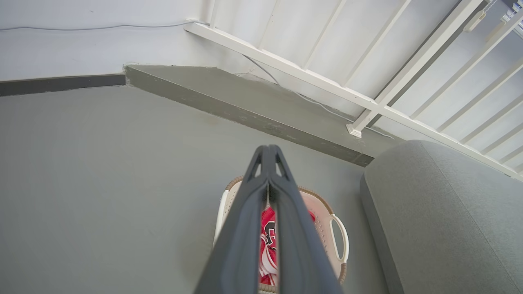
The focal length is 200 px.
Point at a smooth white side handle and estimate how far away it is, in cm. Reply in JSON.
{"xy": [335, 219], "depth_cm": 48.6}
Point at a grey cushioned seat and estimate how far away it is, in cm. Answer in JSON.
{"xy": [443, 202], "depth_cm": 45.6}
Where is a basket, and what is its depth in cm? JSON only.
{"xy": [316, 205], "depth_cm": 52.6}
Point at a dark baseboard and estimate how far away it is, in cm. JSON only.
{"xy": [84, 82], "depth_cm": 62.1}
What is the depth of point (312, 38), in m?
0.937
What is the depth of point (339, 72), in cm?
102.9
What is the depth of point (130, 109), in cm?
64.9
